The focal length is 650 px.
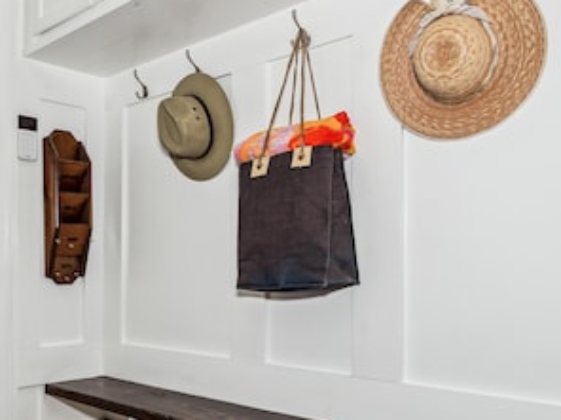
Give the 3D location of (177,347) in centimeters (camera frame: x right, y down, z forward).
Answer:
(-38, 50, 233)

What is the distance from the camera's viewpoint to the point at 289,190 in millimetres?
1862

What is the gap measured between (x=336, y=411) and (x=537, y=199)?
2.57ft

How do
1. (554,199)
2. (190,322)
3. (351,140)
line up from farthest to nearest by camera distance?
(190,322) > (351,140) > (554,199)

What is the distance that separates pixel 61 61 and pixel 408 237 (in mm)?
1515

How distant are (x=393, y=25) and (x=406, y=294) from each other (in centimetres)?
73

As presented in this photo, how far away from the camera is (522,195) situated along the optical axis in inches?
64.3

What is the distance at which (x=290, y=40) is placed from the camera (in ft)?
6.86

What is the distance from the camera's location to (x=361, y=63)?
1925mm

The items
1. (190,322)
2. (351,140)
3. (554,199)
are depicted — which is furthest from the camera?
(190,322)

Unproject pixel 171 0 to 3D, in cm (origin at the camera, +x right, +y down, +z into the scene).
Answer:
(-34, -63, 201)

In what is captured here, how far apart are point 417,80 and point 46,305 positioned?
157 cm

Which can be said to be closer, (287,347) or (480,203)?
(480,203)

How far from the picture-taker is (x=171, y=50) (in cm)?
242

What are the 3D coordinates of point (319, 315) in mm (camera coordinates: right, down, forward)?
(112, 315, 1951)

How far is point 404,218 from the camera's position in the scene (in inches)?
71.3

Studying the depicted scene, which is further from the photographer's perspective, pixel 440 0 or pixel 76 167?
pixel 76 167

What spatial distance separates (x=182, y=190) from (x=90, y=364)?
2.74 feet

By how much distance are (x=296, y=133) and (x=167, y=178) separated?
70 cm

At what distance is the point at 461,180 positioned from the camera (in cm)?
172

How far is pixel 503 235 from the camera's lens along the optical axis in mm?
1651

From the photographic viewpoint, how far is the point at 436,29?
175cm
